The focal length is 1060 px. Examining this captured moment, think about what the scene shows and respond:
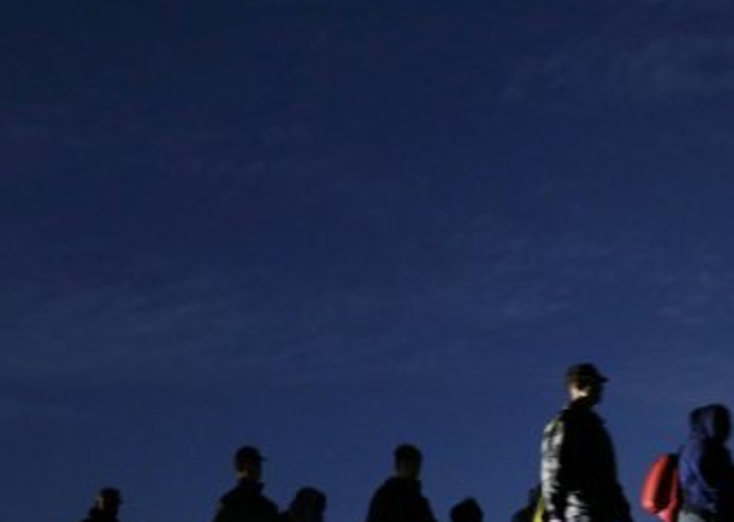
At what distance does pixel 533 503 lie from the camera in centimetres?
928

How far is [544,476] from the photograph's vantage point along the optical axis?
7.46m

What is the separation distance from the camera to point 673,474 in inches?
318

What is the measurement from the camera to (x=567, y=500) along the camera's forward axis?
7330 millimetres
